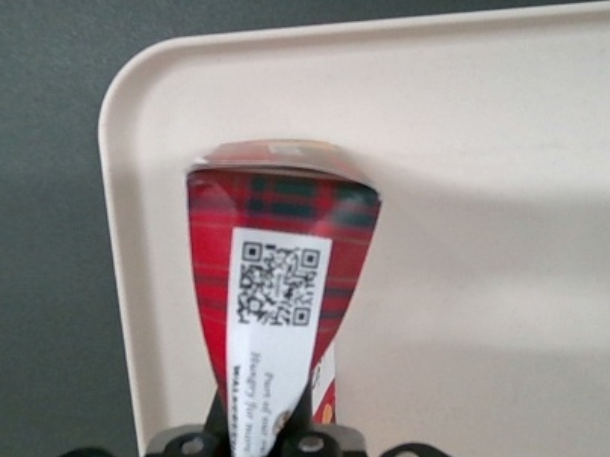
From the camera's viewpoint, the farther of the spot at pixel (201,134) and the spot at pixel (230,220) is the spot at pixel (201,134).
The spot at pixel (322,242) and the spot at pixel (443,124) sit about 11 centimeters from each other.
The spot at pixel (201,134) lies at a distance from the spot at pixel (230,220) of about 11 centimeters.
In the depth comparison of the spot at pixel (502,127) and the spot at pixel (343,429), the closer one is the spot at pixel (343,429).
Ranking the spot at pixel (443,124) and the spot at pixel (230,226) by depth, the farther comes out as the spot at pixel (443,124).
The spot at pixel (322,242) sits 12 centimeters from the camera.
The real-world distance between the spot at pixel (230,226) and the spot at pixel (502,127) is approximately 13 centimeters.
